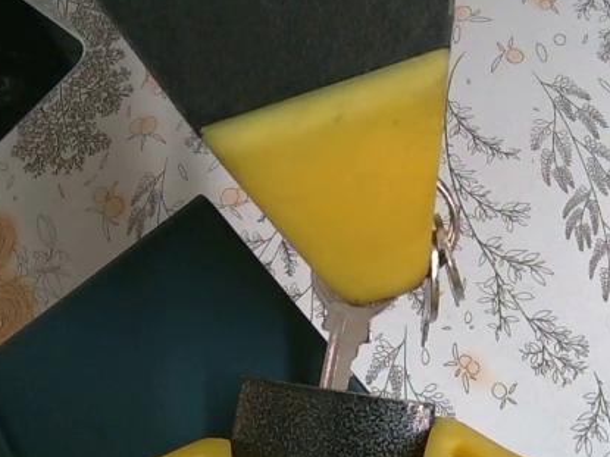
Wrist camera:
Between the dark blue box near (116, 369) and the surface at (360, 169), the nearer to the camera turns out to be the surface at (360, 169).
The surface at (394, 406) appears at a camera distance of 0.085 m.
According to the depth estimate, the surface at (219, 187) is 0.277 m from the camera.
